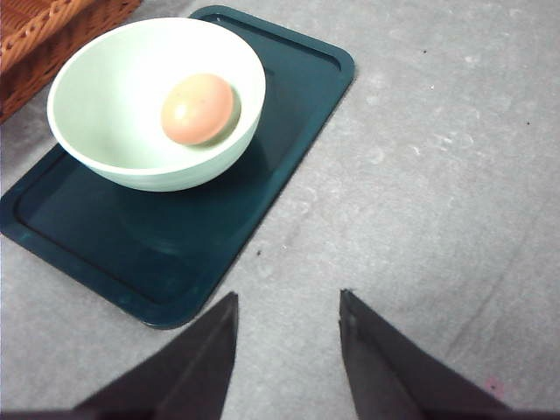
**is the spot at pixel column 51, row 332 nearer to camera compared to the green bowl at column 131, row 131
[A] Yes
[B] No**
[A]

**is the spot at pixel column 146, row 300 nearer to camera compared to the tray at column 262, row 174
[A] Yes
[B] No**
[A]

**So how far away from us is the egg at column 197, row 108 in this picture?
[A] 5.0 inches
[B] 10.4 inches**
[B]

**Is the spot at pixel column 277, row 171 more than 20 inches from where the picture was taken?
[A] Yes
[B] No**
[B]

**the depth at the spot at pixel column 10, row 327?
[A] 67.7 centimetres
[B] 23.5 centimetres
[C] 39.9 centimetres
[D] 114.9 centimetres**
[B]

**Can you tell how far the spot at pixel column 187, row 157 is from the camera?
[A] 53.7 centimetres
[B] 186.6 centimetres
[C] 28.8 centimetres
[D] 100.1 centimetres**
[C]

